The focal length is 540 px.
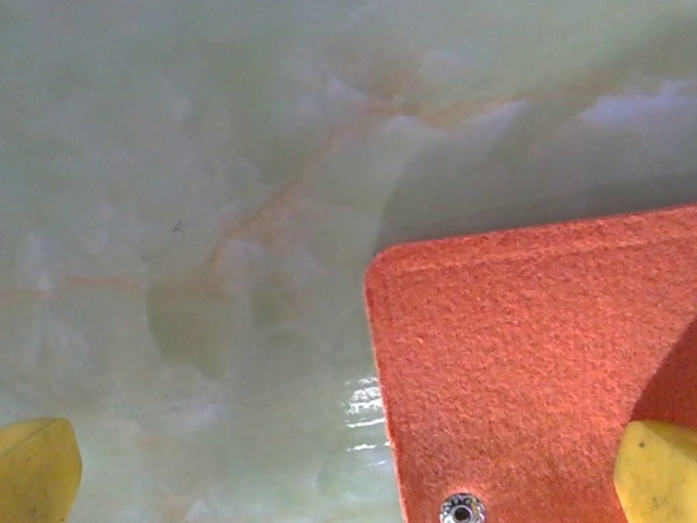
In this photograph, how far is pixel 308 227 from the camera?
0.304 ft

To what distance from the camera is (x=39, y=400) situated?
110 mm

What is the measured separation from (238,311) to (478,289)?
43 millimetres

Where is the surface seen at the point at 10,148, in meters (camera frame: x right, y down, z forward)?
(-0.061, -0.020, 0.096)

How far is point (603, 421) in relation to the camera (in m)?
0.090

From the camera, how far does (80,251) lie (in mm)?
99

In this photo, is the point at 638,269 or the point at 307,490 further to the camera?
the point at 307,490

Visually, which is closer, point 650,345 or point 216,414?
point 650,345

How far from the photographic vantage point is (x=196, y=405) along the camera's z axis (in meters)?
0.105

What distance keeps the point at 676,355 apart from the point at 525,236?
0.030m

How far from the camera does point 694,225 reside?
8.0 centimetres

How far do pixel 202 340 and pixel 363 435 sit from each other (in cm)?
3.5

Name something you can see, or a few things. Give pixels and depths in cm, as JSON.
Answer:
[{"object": "small metal snap", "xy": [461, 514], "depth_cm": 9.9}]

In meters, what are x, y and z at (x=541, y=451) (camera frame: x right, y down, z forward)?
(0.033, 0.032, 0.093)

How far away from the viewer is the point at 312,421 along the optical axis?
103mm

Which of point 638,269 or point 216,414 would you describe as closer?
point 638,269

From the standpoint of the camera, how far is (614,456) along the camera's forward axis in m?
0.092

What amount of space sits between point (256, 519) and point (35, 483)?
44mm
